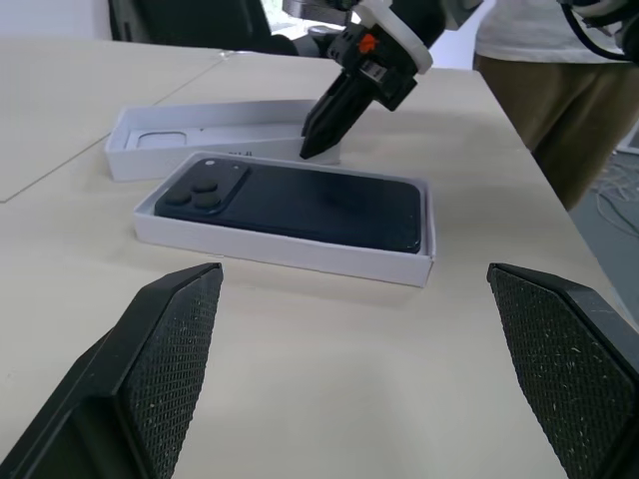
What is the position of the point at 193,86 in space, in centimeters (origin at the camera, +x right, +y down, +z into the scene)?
(-16.7, -20.3, 50.8)

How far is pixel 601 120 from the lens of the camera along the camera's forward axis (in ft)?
2.885

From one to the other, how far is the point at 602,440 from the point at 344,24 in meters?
0.289

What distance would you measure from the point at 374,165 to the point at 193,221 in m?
0.178

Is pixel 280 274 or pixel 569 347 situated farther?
pixel 280 274

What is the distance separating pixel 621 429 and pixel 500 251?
206 millimetres

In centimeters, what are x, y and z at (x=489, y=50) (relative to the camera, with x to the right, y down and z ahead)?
(38.0, -43.4, 88.1)

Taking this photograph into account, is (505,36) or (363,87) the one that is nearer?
(363,87)

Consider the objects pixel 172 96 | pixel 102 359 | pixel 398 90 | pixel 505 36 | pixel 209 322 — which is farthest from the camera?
pixel 505 36

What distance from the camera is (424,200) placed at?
25.5 centimetres

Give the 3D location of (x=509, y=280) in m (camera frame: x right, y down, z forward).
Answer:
(0.044, 0.009, 0.092)

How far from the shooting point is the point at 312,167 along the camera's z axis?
10.95 inches

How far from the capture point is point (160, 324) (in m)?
0.067

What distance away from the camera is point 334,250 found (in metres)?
0.208

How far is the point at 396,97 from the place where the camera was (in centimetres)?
28.6

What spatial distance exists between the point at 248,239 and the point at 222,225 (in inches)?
0.70

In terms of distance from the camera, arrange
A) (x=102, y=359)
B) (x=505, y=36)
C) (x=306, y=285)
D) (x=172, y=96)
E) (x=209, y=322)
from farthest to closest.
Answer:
(x=505, y=36), (x=172, y=96), (x=306, y=285), (x=209, y=322), (x=102, y=359)

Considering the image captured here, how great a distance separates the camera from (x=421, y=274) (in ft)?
0.693

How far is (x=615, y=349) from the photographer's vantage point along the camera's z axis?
61 mm

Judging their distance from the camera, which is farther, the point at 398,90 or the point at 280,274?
the point at 398,90

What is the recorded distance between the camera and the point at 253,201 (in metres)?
0.236

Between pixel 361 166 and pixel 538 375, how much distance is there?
276 mm

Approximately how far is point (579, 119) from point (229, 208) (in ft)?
3.151
